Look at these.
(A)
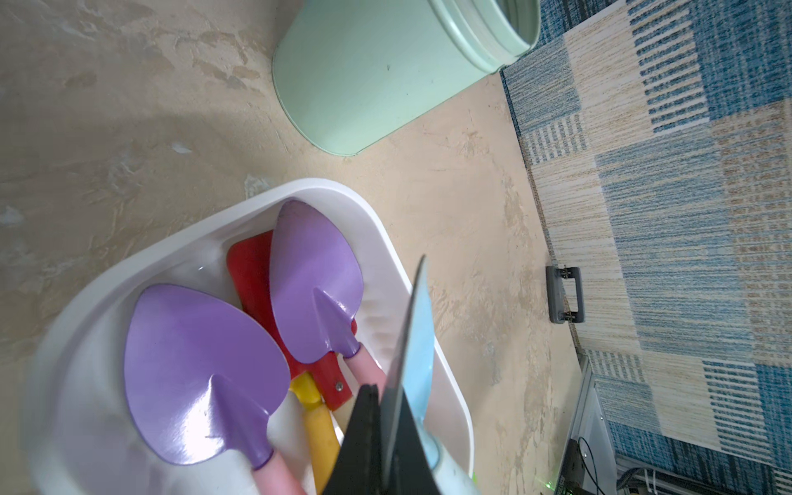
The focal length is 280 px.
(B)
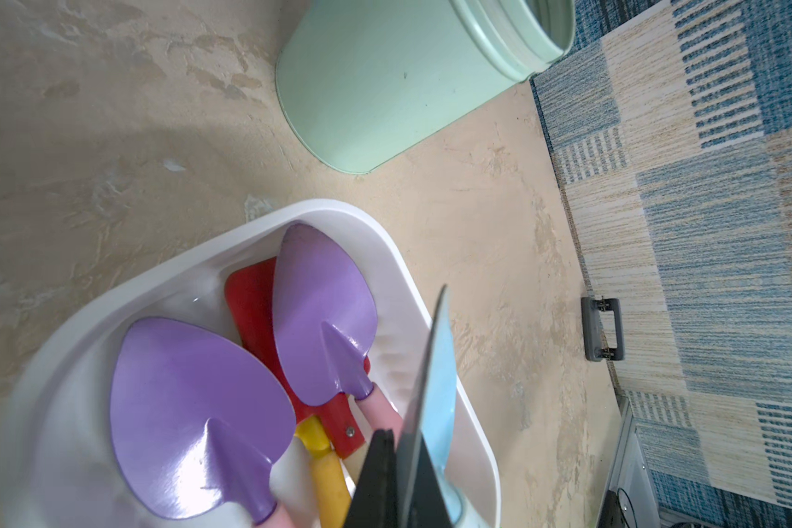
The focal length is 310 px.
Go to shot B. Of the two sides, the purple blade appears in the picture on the left.
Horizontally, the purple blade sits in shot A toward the left.
